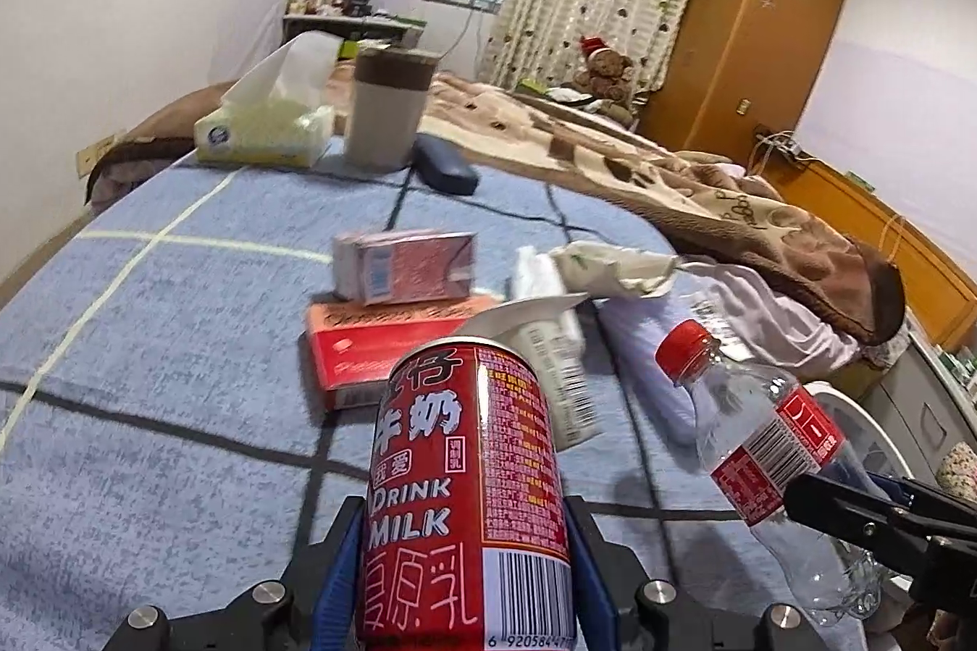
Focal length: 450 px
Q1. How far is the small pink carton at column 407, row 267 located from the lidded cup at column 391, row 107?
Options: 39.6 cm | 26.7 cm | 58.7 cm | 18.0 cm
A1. 26.7 cm

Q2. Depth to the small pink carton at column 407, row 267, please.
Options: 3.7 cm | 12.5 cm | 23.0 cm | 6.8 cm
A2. 23.0 cm

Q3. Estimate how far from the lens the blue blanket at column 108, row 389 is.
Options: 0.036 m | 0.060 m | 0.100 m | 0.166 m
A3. 0.166 m

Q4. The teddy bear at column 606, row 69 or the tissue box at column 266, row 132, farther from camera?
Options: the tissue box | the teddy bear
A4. the teddy bear

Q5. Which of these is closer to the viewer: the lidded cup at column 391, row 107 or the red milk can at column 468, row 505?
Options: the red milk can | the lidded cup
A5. the red milk can

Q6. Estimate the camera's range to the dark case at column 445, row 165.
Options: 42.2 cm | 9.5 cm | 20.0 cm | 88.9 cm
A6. 42.2 cm

